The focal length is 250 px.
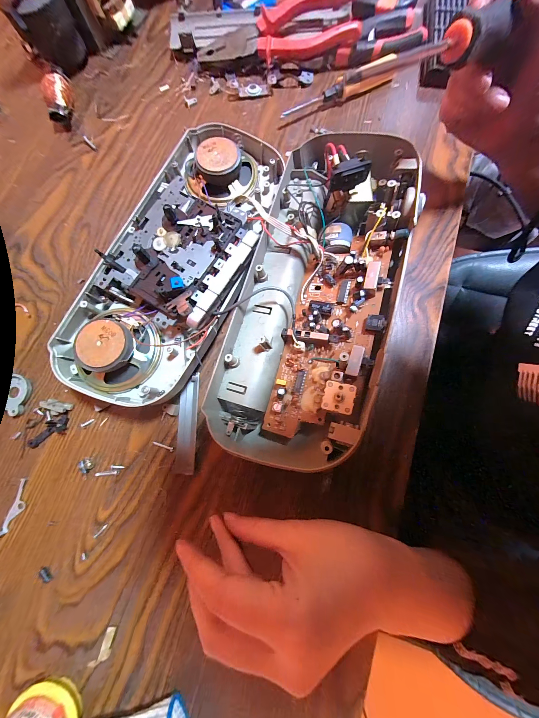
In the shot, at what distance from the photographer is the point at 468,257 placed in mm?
457

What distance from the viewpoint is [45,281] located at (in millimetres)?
261

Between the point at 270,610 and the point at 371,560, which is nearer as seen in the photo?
the point at 270,610

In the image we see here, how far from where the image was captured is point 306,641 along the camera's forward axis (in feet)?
0.348

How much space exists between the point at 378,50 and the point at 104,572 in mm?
617

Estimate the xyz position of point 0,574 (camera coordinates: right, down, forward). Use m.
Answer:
(-0.222, 0.178, 0.203)

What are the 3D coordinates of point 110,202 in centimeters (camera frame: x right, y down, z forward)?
(-18.4, -18.1, 28.3)

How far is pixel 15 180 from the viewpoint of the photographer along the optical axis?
0.934 ft

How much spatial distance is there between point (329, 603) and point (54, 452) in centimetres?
25.0

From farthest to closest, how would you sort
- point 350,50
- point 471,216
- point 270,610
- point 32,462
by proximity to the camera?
point 471,216 → point 350,50 → point 32,462 → point 270,610

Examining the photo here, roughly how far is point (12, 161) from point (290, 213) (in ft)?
1.125

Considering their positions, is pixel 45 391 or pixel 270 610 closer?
pixel 270 610

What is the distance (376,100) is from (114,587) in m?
0.579

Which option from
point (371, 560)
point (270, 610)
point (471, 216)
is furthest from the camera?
point (471, 216)

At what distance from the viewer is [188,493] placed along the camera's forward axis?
0.708ft

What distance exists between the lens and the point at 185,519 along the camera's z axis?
21.2 centimetres

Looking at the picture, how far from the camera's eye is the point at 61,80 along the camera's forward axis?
0.296 metres

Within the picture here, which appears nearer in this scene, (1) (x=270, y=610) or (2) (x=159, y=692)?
(1) (x=270, y=610)

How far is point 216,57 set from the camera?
30.1cm

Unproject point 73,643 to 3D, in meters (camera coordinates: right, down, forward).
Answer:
(-0.152, 0.221, 0.191)

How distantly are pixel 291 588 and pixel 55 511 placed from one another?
0.219 meters

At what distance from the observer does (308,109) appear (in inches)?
11.61

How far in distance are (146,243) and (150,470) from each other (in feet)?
0.663
